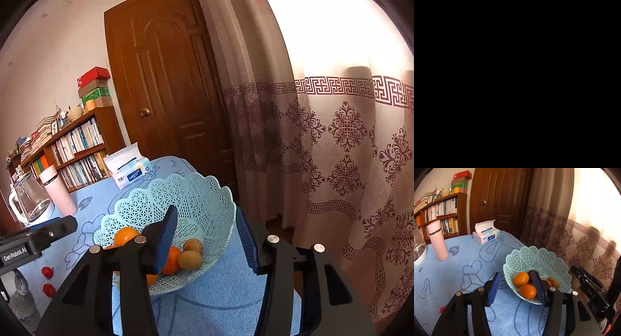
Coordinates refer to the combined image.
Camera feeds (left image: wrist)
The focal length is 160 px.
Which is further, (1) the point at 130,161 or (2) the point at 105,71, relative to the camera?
(2) the point at 105,71

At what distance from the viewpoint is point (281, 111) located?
2.021 ft

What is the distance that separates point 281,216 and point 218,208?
0.869 meters

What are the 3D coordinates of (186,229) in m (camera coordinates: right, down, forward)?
(-0.029, 0.094, 0.234)

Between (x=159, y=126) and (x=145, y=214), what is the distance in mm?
972

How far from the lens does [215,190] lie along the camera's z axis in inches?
9.37

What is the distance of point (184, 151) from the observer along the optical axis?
1202 millimetres

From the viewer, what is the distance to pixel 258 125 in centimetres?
68.9

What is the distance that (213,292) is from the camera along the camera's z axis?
135mm

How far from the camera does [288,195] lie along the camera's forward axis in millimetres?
771

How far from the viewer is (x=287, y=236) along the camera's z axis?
0.820m

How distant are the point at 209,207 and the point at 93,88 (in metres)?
1.197

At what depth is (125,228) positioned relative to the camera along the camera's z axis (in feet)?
0.653

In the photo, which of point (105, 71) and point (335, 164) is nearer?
point (335, 164)

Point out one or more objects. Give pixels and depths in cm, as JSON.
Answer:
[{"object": "basket", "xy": [197, 191], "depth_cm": 26.7}]

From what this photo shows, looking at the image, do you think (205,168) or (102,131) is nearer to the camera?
(102,131)

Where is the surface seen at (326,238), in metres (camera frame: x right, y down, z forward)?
(0.486, 0.276, 0.451)

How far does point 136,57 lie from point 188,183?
1.171 meters
